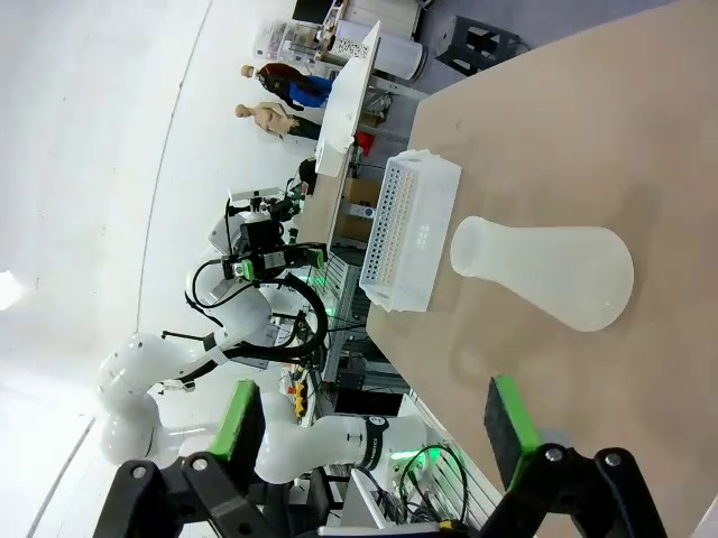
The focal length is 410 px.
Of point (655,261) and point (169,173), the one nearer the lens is point (655,261).
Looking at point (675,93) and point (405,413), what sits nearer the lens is point (675,93).
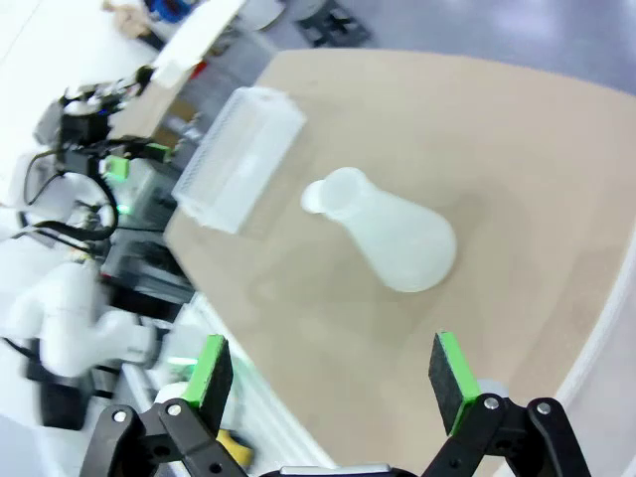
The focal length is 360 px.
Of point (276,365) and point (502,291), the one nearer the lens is point (502,291).
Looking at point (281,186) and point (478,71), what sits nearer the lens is point (478,71).
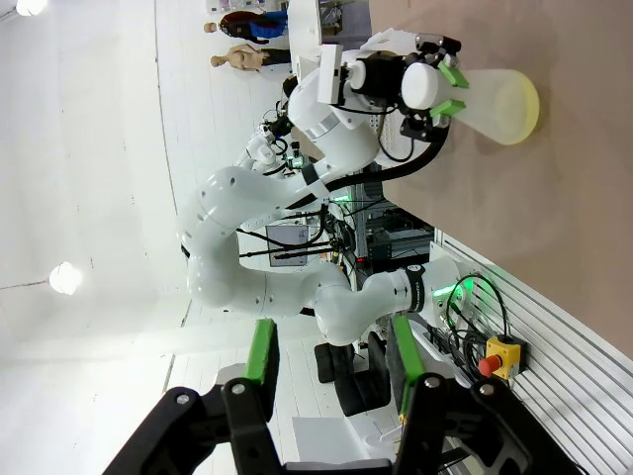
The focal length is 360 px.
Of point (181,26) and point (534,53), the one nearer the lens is point (534,53).
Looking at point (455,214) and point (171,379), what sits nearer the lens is point (455,214).
